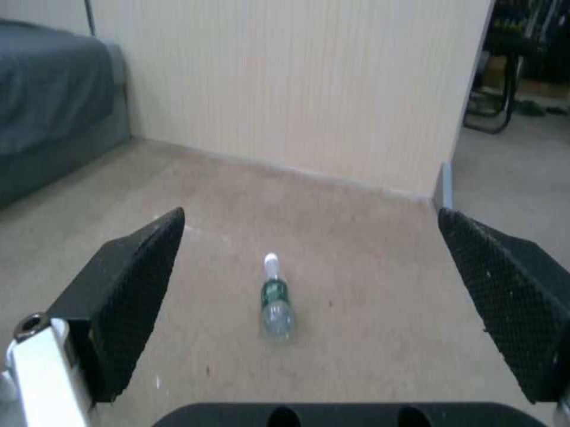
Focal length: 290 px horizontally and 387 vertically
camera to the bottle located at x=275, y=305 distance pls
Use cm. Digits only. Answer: 52.3
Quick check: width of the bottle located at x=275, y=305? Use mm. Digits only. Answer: 53
